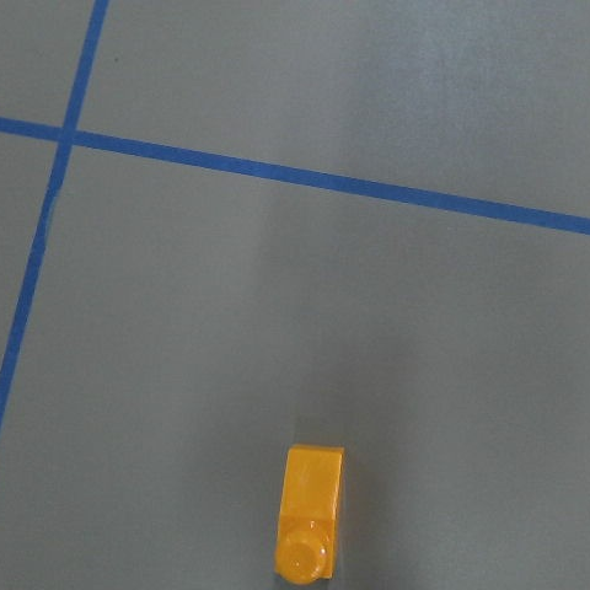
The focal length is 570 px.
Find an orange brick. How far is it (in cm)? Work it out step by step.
Pixel: (310, 511)
Opposite edges: (280, 513), (337, 517)
Size in the image = sqrt((337 - 280)^2 + (517 - 513)^2) = 57 px
Actual size: about 3.2 cm
Distance = focal length * actual size / size in the image = 570 * 3.2 / 57 = 32.0 cm
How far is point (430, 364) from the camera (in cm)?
34.7
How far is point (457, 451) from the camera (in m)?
0.341
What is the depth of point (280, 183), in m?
0.364
